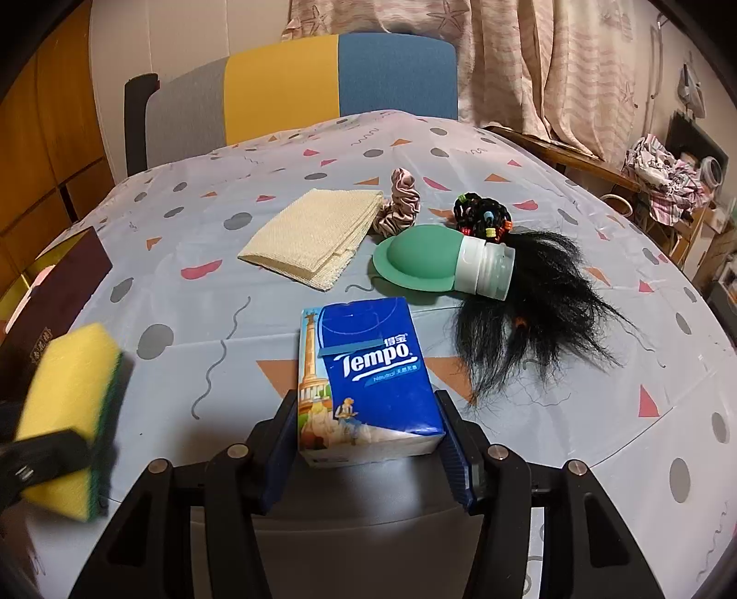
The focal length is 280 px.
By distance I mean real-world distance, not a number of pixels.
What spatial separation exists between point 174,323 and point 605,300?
321 millimetres

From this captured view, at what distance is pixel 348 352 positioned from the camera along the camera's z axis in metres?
0.113

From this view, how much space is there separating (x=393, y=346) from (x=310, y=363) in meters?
0.034

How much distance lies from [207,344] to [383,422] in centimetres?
11.4

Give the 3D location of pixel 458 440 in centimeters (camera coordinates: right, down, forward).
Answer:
(3.0, 3.8, 8.2)

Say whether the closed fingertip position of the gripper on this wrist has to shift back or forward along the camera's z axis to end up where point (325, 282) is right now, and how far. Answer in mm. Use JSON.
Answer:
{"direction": "forward", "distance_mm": 50}

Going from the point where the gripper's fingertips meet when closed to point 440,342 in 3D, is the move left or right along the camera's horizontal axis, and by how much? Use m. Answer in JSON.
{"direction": "right", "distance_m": 0.038}

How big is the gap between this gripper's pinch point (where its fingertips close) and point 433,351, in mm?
43

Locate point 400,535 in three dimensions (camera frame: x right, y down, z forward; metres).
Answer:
(0.013, 0.078, 0.082)

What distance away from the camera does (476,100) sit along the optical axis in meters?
0.773

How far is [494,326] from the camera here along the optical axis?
151mm

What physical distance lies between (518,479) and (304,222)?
210 millimetres

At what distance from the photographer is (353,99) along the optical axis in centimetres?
65.5

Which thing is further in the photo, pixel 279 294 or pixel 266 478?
pixel 279 294

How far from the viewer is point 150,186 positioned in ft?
1.345

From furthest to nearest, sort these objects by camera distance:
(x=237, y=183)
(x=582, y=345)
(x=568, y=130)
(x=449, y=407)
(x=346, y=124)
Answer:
(x=568, y=130) → (x=346, y=124) → (x=237, y=183) → (x=582, y=345) → (x=449, y=407)

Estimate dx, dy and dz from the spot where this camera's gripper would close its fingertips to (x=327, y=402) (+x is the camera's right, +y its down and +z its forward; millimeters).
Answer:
(-15, -8, -31)

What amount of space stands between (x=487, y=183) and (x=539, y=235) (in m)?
0.178

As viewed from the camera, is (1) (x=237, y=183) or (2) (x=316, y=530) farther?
(1) (x=237, y=183)

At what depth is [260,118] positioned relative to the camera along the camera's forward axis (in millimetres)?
669

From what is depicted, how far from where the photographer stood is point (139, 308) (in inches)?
6.50

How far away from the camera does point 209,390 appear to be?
0.414 feet

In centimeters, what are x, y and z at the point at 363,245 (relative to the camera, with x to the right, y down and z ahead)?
(-0.2, -5.8, 21.2)

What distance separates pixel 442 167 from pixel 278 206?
0.692 feet

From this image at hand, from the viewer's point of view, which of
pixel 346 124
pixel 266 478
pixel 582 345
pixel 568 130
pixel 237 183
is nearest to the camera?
pixel 266 478

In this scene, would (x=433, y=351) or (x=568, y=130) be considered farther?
(x=568, y=130)

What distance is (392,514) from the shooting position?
8.8 centimetres
